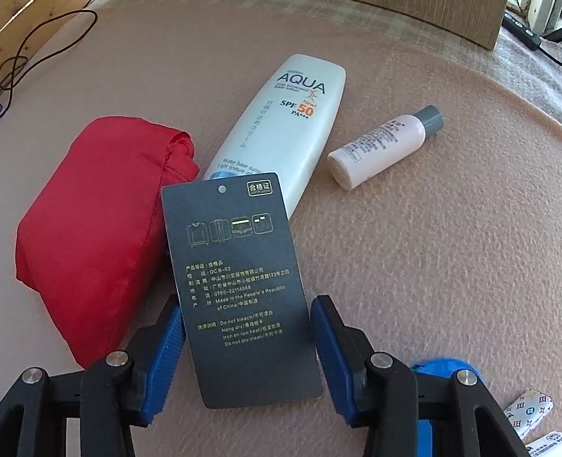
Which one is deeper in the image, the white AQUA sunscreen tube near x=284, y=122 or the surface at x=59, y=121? surface at x=59, y=121
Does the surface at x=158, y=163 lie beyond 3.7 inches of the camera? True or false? true
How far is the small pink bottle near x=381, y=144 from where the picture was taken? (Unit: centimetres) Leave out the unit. 13.8
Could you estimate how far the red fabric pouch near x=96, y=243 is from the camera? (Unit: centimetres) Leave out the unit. 11.3
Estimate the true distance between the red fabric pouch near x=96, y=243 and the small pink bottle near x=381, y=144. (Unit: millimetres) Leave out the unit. 142
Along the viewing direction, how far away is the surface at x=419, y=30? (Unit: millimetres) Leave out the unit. 193
